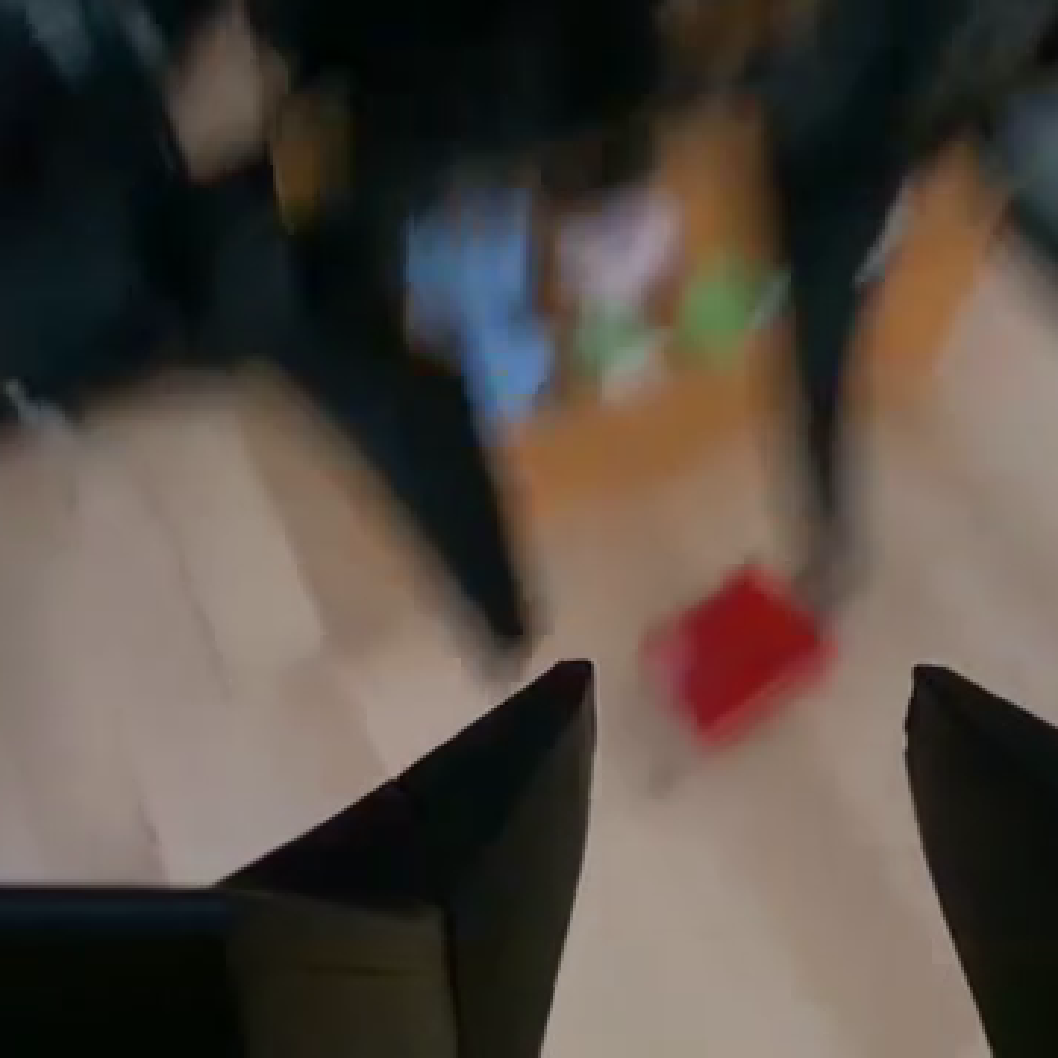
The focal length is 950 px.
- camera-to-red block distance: 33.0 centimeters
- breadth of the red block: 5.4 centimeters
